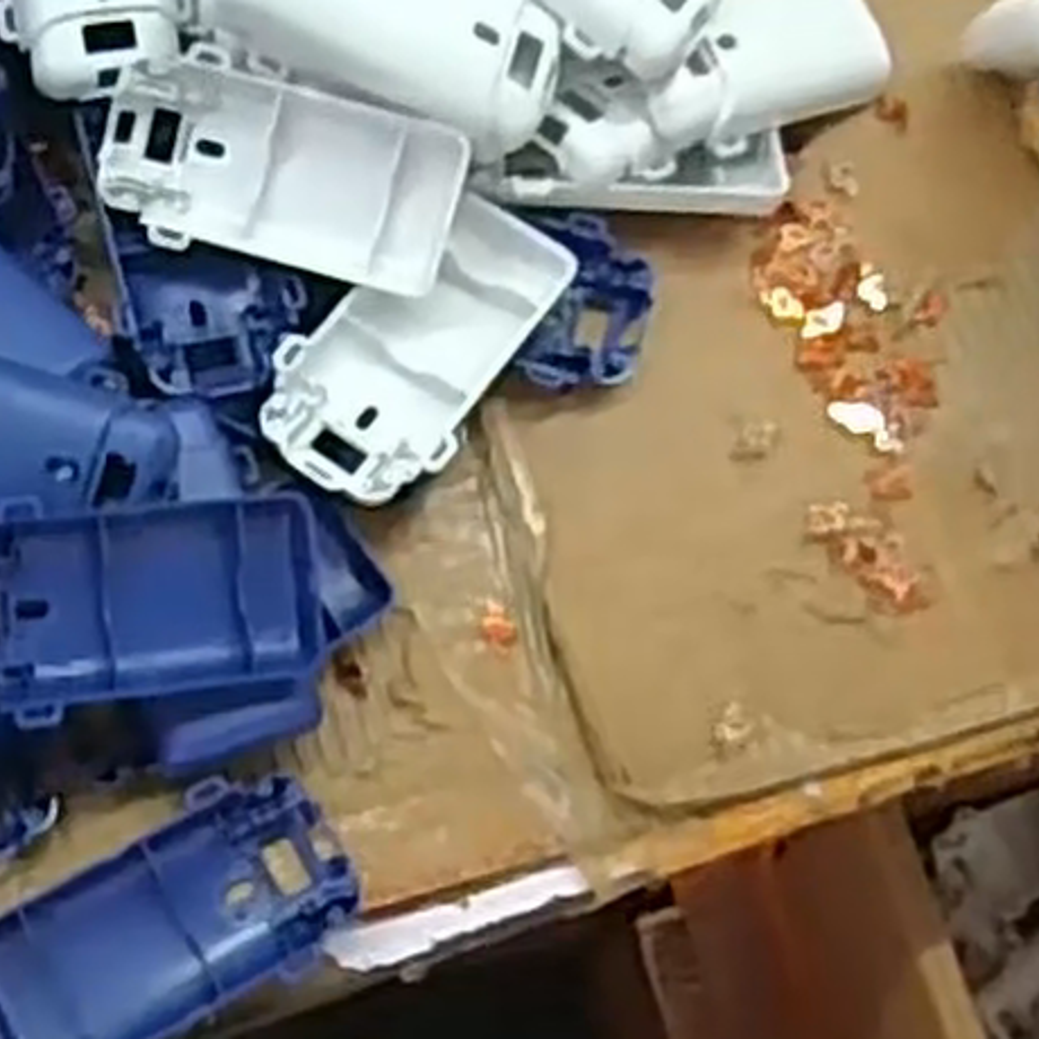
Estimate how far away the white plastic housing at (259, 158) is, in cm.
46.4
